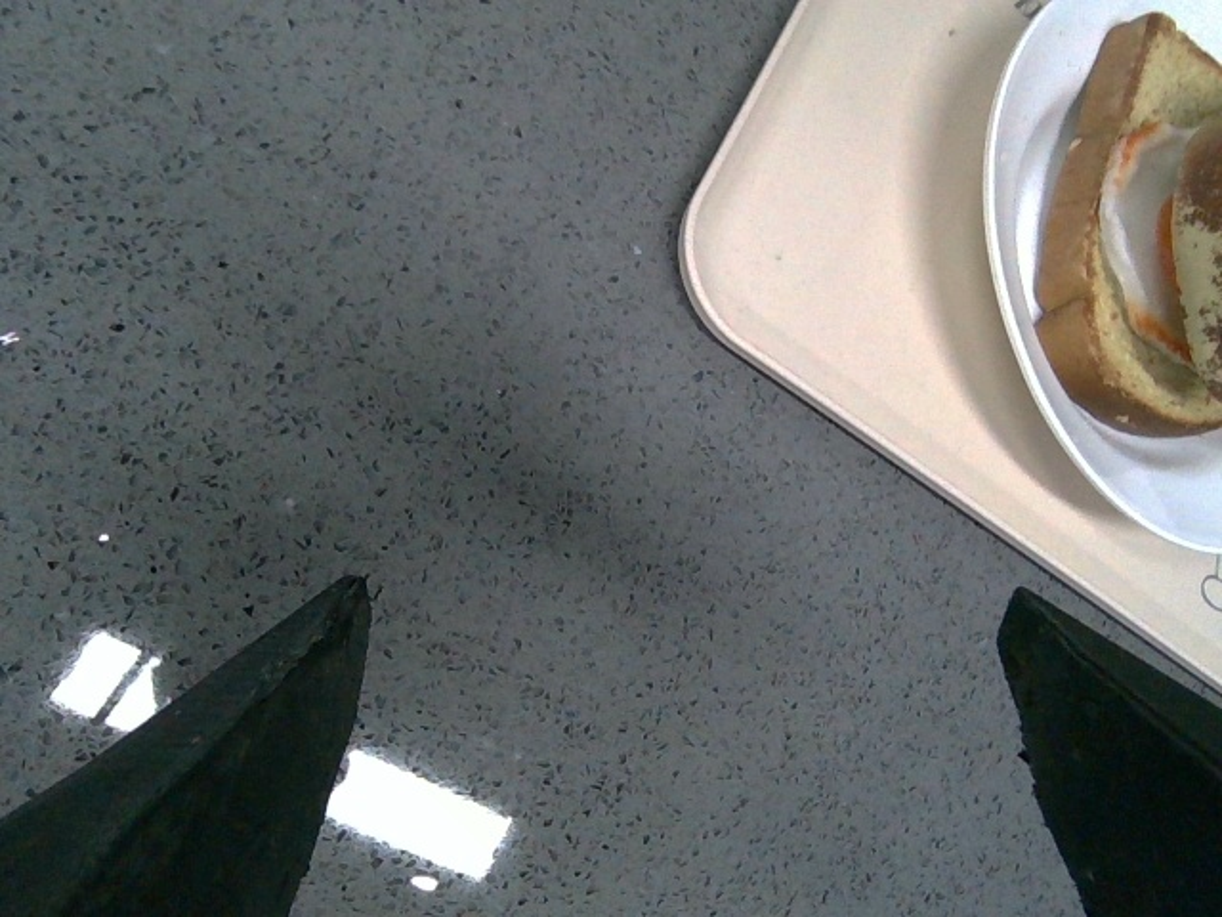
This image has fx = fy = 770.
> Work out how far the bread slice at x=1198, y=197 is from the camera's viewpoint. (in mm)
243 millimeters
